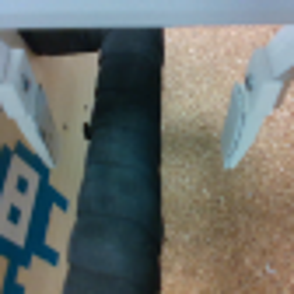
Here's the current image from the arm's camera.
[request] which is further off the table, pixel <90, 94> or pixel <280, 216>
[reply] pixel <90, 94>
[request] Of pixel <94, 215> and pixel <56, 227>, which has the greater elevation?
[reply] pixel <94, 215>
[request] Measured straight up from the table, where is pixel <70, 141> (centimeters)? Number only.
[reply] 8.3
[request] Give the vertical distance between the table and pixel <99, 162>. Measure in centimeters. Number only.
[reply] 15.9
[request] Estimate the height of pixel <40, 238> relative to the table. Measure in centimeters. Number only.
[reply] 9.1
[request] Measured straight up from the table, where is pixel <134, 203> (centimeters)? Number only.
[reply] 15.6
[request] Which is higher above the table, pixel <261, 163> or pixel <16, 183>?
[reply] pixel <16, 183>
